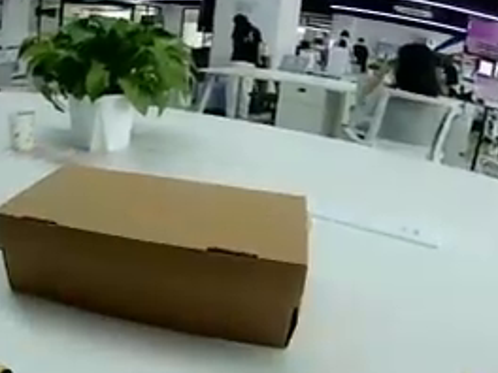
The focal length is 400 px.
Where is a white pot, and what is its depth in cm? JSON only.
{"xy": [99, 121], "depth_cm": 80.7}
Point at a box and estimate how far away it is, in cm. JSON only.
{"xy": [204, 259], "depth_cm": 31.1}
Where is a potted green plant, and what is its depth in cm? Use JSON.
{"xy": [116, 66], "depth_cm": 77.1}
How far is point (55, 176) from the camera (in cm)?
42.8
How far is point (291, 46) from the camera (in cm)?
556.7
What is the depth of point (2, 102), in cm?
142.4
